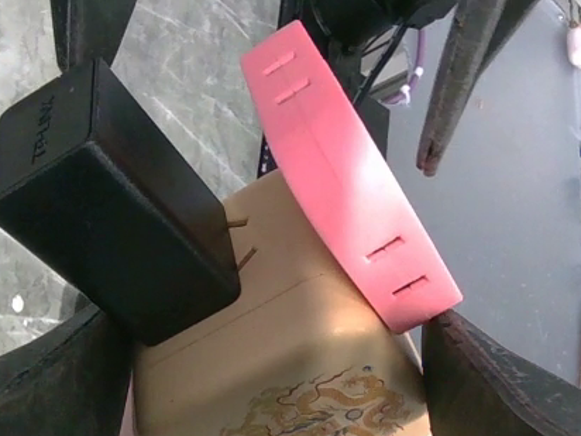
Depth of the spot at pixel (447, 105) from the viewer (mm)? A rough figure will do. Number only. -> 127
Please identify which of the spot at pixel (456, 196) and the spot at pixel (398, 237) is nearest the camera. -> spot at pixel (398, 237)
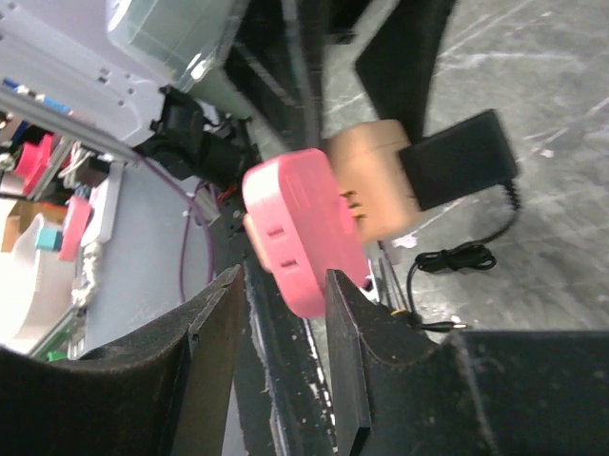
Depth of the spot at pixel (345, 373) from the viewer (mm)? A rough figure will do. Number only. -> 86
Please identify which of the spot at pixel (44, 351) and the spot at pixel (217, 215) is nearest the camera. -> spot at pixel (217, 215)
